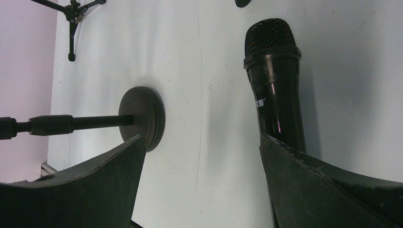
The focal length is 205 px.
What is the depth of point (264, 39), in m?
0.171
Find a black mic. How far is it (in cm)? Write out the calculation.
Pixel: (275, 94)
Opposite edges: (251, 87), (298, 85)
Size in pixels = √((298 − 251)² + (87 − 85)²) = 47 px
Physical size ≈ 3.9 cm
Distance = focal length × physical size / size in pixels = 205 × 3.9 / 47 = 17.0 cm
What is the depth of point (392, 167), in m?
0.150
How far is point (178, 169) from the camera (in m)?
0.291
